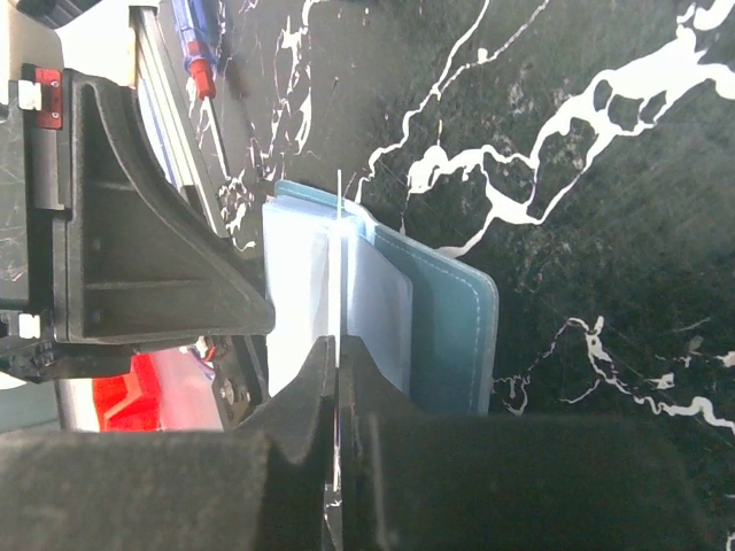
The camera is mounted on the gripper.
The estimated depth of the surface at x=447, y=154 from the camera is 151 millimeters.
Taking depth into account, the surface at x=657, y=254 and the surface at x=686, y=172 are 17 millimeters apart.
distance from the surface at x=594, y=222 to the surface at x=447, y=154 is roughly 52 millimeters
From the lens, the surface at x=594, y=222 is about 114 millimeters away.
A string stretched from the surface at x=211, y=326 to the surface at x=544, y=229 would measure 149 millimeters.
